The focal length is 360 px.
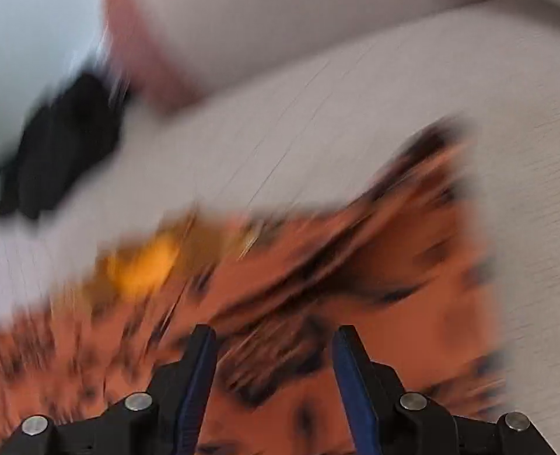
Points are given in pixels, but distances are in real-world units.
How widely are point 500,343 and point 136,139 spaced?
1.389ft

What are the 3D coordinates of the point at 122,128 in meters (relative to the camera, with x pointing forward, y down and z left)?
(0.435, -0.135, 0.210)

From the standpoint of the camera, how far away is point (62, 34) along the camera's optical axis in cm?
54.0

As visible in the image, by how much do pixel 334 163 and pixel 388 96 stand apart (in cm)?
7.3

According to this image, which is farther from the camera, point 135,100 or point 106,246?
point 135,100

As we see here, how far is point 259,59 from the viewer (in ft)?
1.128

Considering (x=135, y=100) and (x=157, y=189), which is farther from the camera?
(x=135, y=100)

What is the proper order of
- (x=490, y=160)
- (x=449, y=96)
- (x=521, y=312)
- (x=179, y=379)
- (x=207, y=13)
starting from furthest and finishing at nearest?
(x=207, y=13) → (x=449, y=96) → (x=490, y=160) → (x=521, y=312) → (x=179, y=379)

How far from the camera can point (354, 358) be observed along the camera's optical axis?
0.095 m

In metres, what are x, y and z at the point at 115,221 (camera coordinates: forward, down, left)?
(0.346, -0.006, 0.172)

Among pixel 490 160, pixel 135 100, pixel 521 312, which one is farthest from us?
pixel 135 100

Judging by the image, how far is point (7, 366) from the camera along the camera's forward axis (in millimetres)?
277

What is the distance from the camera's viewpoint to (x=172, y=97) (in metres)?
0.383

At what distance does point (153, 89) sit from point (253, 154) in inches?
7.23

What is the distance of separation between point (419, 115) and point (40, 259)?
1.493 feet

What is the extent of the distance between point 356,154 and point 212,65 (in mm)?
205

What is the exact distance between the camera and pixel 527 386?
130 mm

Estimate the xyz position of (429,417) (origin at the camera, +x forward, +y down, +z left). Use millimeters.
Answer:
(67, 43, -34)

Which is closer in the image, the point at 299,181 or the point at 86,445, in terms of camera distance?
the point at 86,445

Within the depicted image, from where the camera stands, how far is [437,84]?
0.238 m

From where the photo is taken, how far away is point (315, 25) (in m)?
0.312

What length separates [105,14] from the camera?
34.2 centimetres

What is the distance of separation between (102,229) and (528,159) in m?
0.385
